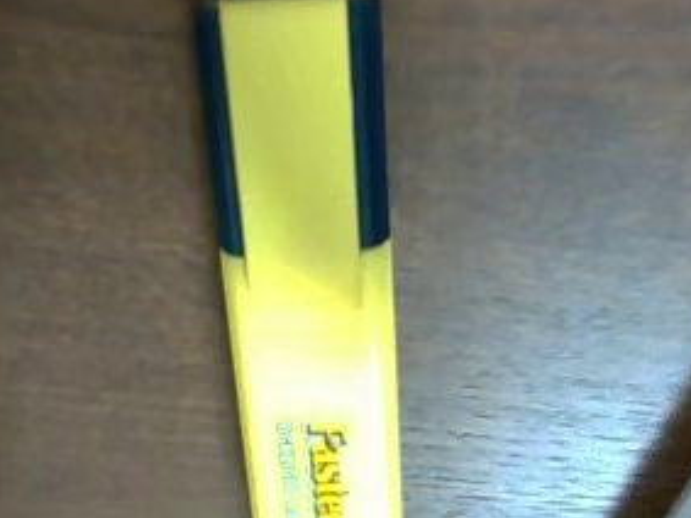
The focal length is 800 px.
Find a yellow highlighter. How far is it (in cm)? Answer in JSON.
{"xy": [289, 42], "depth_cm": 9.7}
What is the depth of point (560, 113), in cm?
11.6
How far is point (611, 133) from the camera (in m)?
0.118
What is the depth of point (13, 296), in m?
0.129
